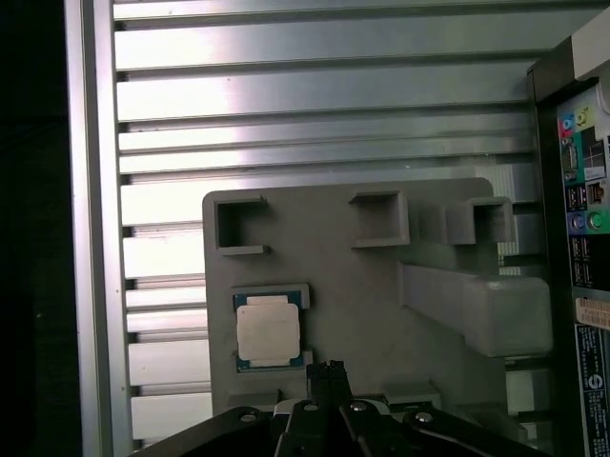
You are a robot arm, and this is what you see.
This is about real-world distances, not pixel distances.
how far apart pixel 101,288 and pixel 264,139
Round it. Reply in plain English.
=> The actual distance between pixel 101,288 and pixel 264,139 is close to 7 inches.
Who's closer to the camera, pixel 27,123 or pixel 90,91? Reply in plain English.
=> Out of pixel 27,123 and pixel 90,91, closest to the camera is pixel 90,91.
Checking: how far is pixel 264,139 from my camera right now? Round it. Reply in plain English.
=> Relative to the camera, pixel 264,139 sits at a depth of 11 inches.
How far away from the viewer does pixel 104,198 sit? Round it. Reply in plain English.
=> As far as I can tell, pixel 104,198 is 11 inches from the camera.
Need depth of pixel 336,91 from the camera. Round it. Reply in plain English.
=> The camera is separated from pixel 336,91 by 11 inches.
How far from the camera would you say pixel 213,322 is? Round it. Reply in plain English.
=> The distance from the camera to pixel 213,322 is 11 inches.
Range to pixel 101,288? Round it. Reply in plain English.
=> As far as I can tell, pixel 101,288 is 11 inches from the camera.
